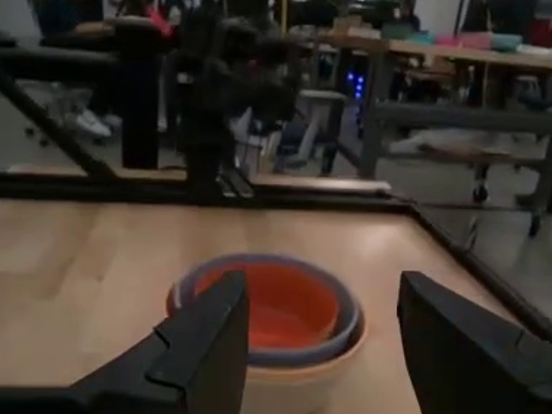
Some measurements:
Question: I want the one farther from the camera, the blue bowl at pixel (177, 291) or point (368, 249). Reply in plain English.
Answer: Depth comparison of the blue bowl at pixel (177, 291) and point (368, 249): the farther is point (368, 249).

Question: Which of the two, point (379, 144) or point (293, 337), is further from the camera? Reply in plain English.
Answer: Of the two, point (379, 144) and point (293, 337), the farther is point (379, 144).

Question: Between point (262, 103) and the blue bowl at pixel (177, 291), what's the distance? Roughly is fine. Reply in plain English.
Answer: Between point (262, 103) and the blue bowl at pixel (177, 291), the distance is 30 cm.

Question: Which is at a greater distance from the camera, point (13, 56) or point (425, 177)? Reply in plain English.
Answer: Between point (13, 56) and point (425, 177), the object deeper in the scene is point (425, 177).

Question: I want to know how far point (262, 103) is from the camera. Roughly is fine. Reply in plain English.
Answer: Seen from the camera, point (262, 103) lies at a depth of 60 cm.

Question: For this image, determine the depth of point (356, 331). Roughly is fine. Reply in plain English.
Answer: Relative to the camera, point (356, 331) sits at a depth of 37 cm.

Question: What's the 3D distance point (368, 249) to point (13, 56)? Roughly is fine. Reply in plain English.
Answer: The distance separating point (368, 249) and point (13, 56) is roughly 85 cm.

